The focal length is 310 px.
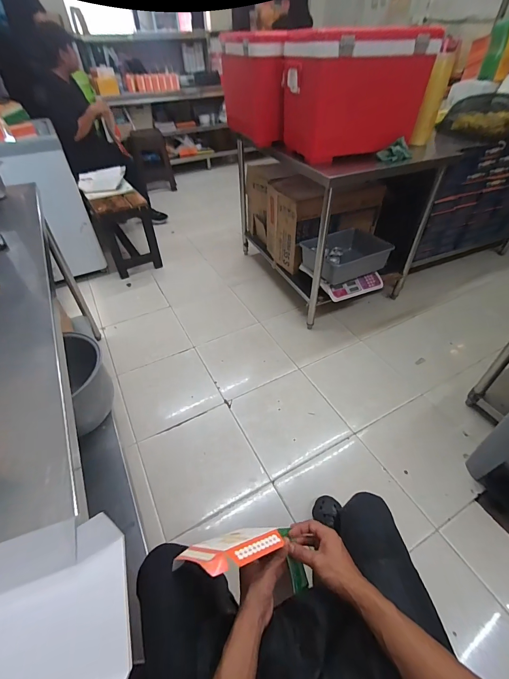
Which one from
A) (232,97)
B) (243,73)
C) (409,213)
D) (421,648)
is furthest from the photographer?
(409,213)

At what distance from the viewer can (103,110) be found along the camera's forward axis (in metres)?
1.981

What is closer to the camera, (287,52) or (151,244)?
(287,52)

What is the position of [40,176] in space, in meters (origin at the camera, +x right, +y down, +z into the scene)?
(-1.162, -0.887, 1.704)

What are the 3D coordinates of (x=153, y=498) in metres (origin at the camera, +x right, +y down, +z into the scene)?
(-0.366, 0.574, 1.131)

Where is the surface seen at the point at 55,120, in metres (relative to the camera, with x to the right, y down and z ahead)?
(-1.332, -1.462, 2.097)

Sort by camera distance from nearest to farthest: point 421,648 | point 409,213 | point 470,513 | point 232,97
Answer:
point 421,648
point 470,513
point 232,97
point 409,213

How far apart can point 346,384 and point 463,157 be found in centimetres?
125.5

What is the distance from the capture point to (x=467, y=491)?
1.130m

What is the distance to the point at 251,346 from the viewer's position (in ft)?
5.401

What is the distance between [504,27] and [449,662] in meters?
2.767

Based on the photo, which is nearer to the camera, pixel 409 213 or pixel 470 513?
pixel 470 513

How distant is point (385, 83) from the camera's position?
117.9 cm

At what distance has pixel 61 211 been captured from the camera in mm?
1816

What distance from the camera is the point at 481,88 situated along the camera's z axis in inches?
72.98

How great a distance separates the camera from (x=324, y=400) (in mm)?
1401

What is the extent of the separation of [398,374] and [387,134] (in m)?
1.052

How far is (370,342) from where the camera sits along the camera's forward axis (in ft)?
5.640

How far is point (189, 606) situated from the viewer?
486mm

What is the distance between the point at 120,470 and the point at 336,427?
0.838 m

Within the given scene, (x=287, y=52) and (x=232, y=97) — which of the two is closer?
(x=287, y=52)

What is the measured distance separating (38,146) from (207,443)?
1737 mm

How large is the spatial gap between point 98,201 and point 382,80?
1590 millimetres
